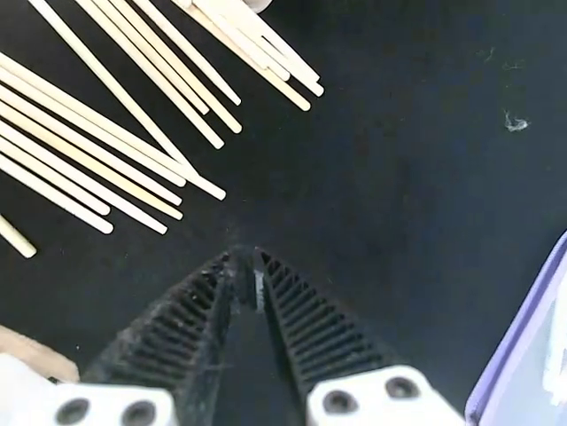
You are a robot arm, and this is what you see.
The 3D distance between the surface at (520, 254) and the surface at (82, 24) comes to 353 millimeters.
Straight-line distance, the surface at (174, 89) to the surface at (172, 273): 105 millimeters.
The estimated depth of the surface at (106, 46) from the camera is 207 millimeters.
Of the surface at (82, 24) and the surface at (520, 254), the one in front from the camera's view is the surface at (82, 24).
